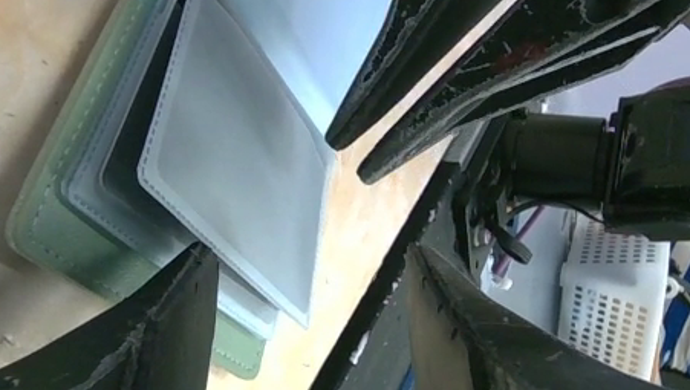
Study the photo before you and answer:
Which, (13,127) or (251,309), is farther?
(251,309)

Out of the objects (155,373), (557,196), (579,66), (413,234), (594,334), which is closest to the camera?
(155,373)

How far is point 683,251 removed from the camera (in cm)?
145.6

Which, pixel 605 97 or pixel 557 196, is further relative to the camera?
pixel 605 97

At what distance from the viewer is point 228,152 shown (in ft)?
0.51

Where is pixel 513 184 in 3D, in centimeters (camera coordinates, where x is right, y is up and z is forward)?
(11.0, 0.7, 44.0)

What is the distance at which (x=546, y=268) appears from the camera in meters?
0.73

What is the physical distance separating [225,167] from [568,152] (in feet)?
1.04

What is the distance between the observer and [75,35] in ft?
0.42

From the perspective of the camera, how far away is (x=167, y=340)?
0.10 metres

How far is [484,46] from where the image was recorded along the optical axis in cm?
13.7

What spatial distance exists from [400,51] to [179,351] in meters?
0.09

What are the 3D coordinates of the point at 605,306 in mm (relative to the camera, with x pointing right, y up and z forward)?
(295, -127, 773)

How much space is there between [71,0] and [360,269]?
18.0cm

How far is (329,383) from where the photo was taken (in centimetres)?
27.1

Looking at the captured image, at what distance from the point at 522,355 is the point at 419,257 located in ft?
0.16

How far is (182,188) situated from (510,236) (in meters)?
0.36

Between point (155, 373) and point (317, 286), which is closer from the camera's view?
point (155, 373)

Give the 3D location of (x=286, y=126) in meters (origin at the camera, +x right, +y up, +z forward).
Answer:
(-0.017, 0.019, 0.186)

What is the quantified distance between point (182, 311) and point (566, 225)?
776mm

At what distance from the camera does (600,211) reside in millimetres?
425

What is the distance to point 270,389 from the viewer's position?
0.23 m

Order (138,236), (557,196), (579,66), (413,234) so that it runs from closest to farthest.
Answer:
(138,236), (579,66), (413,234), (557,196)
